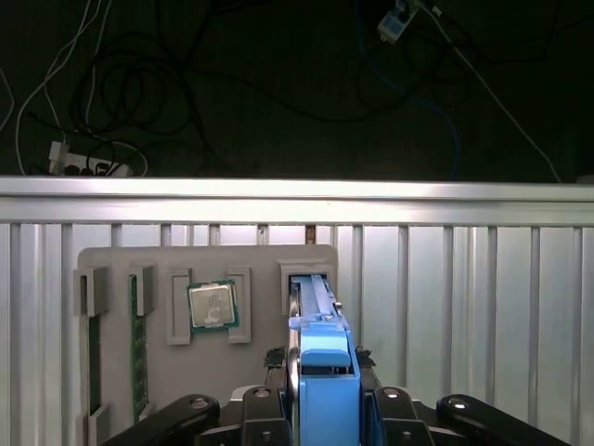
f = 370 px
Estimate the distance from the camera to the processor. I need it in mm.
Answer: 284
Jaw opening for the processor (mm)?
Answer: 36
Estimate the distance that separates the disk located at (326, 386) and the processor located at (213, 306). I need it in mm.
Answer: 177
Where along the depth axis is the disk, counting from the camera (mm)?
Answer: 124
